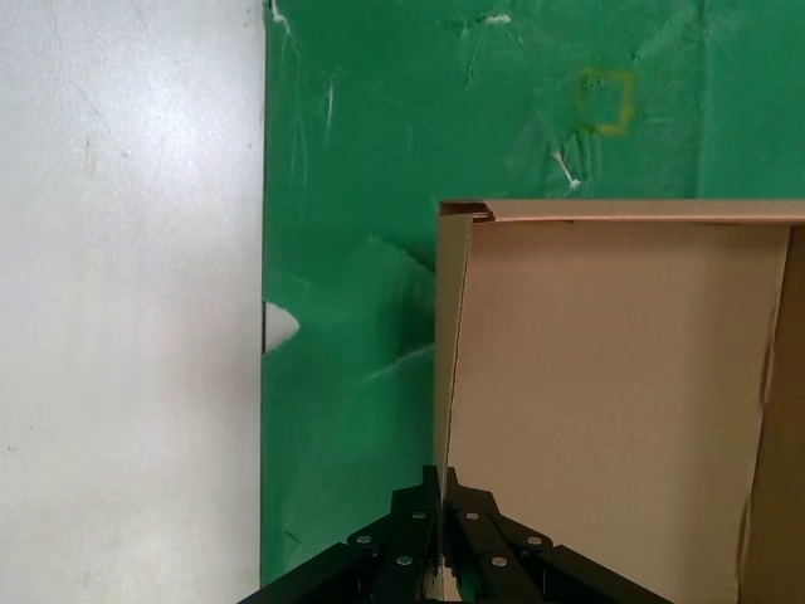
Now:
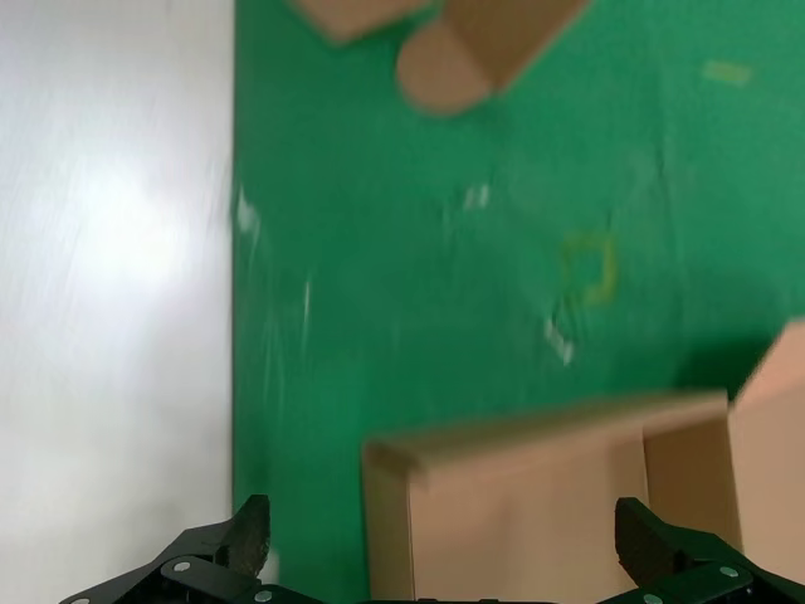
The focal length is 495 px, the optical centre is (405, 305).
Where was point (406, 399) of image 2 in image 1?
[416, 201]
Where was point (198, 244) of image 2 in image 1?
[235, 38]
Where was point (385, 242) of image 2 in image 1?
[405, 53]
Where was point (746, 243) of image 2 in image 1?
[786, 97]
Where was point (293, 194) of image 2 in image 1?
out of view
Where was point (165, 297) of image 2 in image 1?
[207, 83]
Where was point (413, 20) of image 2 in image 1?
out of view
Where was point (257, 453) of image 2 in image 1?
[283, 228]
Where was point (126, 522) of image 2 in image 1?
[177, 267]
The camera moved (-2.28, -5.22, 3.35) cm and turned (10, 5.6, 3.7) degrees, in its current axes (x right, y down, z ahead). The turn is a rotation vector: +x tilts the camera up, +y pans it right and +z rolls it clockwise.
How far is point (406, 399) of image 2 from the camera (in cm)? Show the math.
Same point in image 1: (416, 201)
Lens distortion: small
Corrected for the turn = (416, 201) rotated by (-10, -5.6, -3.7) degrees = (364, 290)
Disparity in y = 290 - 399 = -109 px
Pixels from centre = 290 - 305 = -15 px
Depth = (focal length * move down - pixels from centre * move ahead) / disparity = (495 * (-5.22) - (-15) * 3.35) / (-109) = (-2583.9 - (-50.25)) / (-109) = -2533.65 / (-109) = 23.2 cm
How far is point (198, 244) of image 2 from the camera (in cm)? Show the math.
Same point in image 1: (235, 38)
Lens distortion: small
Corrected for the turn = (235, 38) rotated by (-10, -5.6, -3.7) degrees = (180, 145)
Disparity in y = 145 - 244 = -99 px
Pixels from centre = 145 - 305 = -160 px
Depth = (focal length * move down - pixels from centre * move ahead) / disparity = (495 * (-5.22) - (-160) * 3.35) / (-99) = (-2583.9 - (-536)) / (-99) = -2047.9 / (-99) = 20.7 cm
